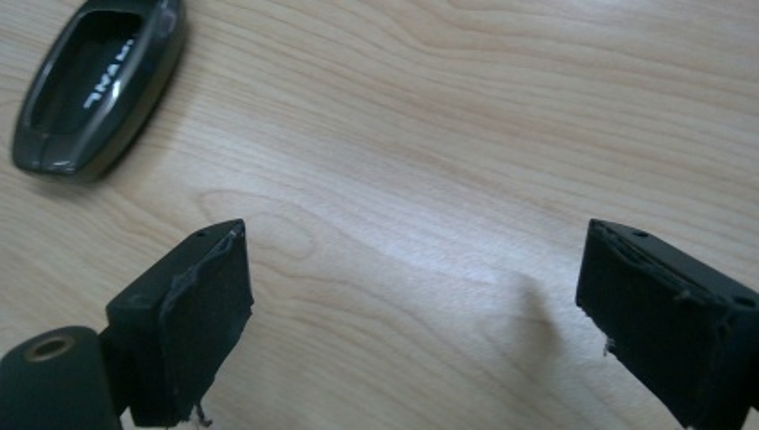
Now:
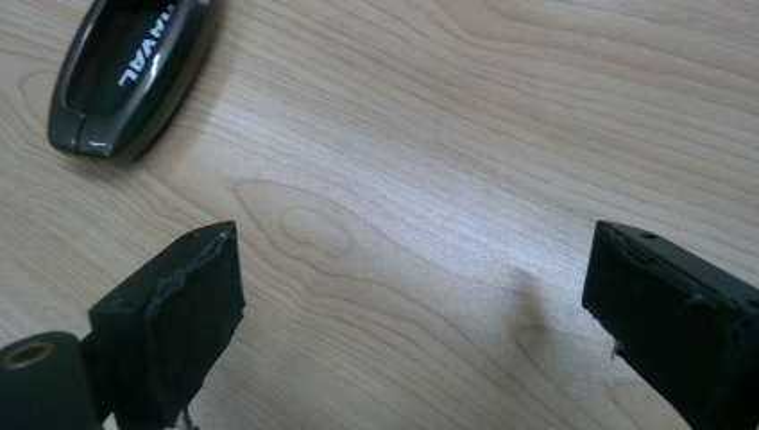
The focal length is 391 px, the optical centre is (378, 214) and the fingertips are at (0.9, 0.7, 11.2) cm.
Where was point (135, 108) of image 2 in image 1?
[98, 126]
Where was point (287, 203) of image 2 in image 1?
[250, 210]
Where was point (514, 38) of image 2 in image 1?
[466, 45]
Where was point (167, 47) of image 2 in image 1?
[130, 69]
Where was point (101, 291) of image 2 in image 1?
[63, 307]
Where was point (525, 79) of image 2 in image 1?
[479, 81]
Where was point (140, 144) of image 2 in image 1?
[104, 161]
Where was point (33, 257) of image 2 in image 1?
out of view
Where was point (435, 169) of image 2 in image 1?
[395, 169]
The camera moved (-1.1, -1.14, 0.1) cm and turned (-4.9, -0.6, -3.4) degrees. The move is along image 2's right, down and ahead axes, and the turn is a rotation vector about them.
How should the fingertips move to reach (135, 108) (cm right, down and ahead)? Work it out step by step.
Same point in image 1: (98, 126)
Lens distortion: small
With the camera's turn undone = (98, 126) rotated by (4.9, 0.6, 3.4) degrees = (104, 74)
Disparity in y = 74 - 108 = -34 px
Pixels from centre = 74 - 214 = -140 px
Depth = (focal length × move down - pixels from centre × move ahead) / disparity = (391 × (-1.14) - (-140) × 0.1) / (-34) = (-445.74 - (-14)) / (-34) = -431.74 / (-34) = 12.7 cm
Right of the camera = (x - centre x) × depth / focal length = (135 - 378) × 12.7 / 391 = -7.9 cm
Down from the camera = (y - centre y) × depth / focal length = (108 - 214) × 12.7 / 391 = -3.4 cm
From the fingertips = (right, down, depth) - fingertips = (-7.9, -3.4, 12.7) - (0.9, 0.7, 11.2) = (-8.8, -4.1, 1.5) cm
Between the fingers? no
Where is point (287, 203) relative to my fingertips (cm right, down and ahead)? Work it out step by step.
Same point in image 1: (250, 210)
Lens distortion: small
With the camera's turn undone = (250, 210) rotated by (4.9, 0.6, 3.4) degrees = (255, 169)
Disparity in y = 169 - 203 = -34 px
Pixels from centre = 169 - 214 = -45 px
Depth = (focal length × move down - pixels from centre × move ahead) / disparity = (391 × (-1.14) - (-45) × 0.1) / (-34) = (-445.74 - (-4.5)) / (-34) = -441.24 / (-34) = 13.0 cm
Right of the camera = (x - centre x) × depth / focal length = (287 - 378) × 13.0 / 391 = -3.0 cm
Down from the camera = (y - centre y) × depth / focal length = (203 - 214) × 13.0 / 391 = -0.4 cm
From the fingertips = (right, down, depth) - fingertips = (-3.0, -0.4, 13.0) - (0.9, 0.7, 11.2) = (-3.9, -1.1, 1.8) cm
Between the fingers? no
